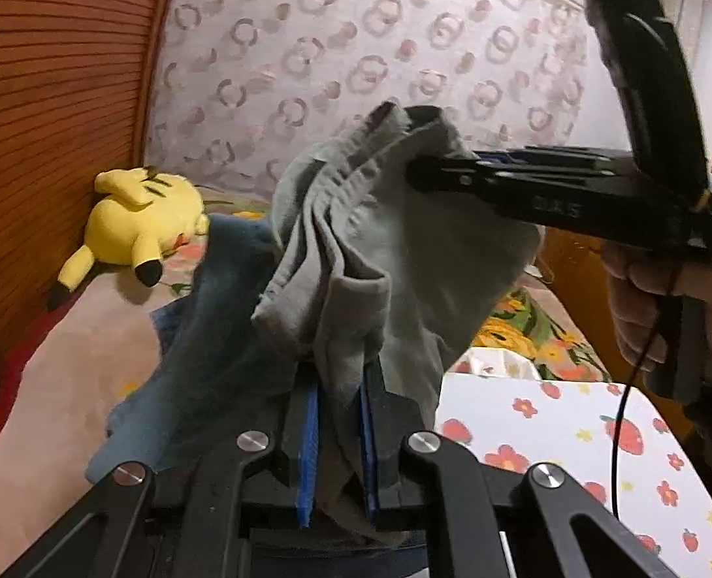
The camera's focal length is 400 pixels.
[INFO] more distant of the surface at (569,368) / the surface at (178,89): surface at (178,89)
[INFO] camera range to the surface at (516,492) (cm): 6.7
[INFO] the surface at (630,456) distance from viewpoint (cm): 37.1
[INFO] closer one (the surface at (32,209), the surface at (191,213)): surface at (32,209)
[INFO] the surface at (63,145) depth estimate (cm): 61.0
